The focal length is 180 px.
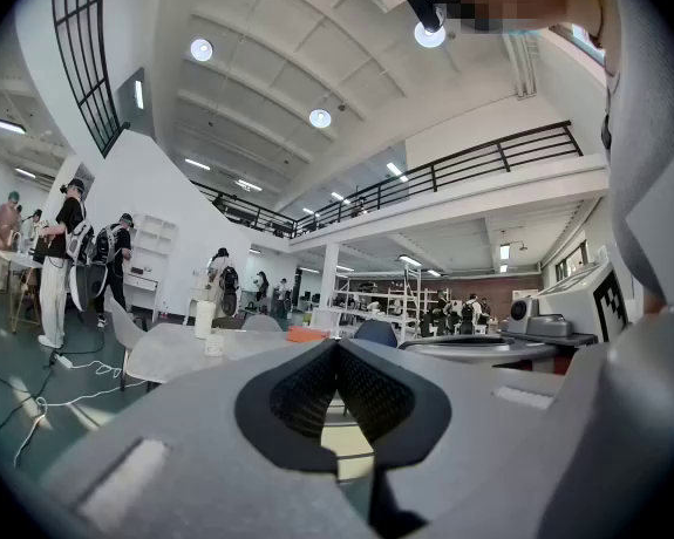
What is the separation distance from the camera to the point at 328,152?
533.6 centimetres

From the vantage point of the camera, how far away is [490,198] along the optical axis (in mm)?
1954

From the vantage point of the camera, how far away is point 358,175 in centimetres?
653.5

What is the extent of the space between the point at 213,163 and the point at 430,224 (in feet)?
27.478

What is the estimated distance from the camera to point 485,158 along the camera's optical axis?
2.149m

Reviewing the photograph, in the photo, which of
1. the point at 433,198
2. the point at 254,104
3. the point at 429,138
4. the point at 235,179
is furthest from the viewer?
the point at 235,179

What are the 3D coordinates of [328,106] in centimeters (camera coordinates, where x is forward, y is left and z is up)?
(389.6, 22.0, 471.4)

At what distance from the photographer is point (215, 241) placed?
3.380m

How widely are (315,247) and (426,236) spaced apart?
3016mm

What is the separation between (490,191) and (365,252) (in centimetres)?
416.2

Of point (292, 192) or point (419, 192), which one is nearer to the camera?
point (419, 192)

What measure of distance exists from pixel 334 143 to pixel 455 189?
4.607 meters

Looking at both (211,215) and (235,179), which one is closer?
(211,215)

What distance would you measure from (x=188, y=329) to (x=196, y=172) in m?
8.811

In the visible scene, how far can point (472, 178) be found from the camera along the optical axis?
2.344m

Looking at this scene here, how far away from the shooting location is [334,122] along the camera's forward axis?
4.478 m

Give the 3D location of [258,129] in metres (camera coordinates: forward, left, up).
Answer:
(4.495, 2.602, 4.578)

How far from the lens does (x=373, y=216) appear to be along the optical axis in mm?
3470

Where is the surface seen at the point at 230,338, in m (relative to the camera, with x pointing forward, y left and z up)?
(0.856, 0.574, -0.384)

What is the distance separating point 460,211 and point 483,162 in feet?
3.688

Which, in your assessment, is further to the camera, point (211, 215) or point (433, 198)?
point (211, 215)

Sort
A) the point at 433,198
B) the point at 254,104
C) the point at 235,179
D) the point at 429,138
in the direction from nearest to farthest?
the point at 433,198 < the point at 429,138 < the point at 254,104 < the point at 235,179

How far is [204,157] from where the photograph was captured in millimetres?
5615
